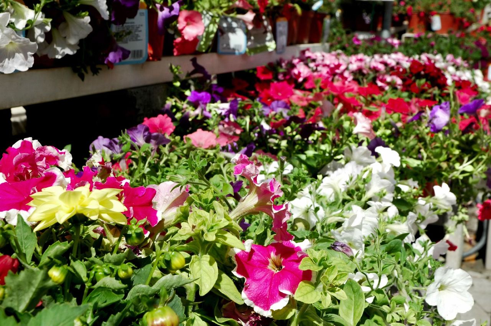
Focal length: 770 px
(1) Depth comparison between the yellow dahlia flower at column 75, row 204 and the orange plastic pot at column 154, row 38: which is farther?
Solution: The orange plastic pot
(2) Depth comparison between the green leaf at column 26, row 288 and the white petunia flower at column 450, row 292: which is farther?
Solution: The white petunia flower
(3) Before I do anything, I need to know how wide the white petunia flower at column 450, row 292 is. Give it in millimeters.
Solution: ~61 millimeters
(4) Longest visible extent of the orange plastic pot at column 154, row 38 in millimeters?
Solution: ~92 millimeters
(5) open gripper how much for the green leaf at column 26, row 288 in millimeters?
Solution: ~44 millimeters
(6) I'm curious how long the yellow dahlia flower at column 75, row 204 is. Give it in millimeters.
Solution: ~83 millimeters
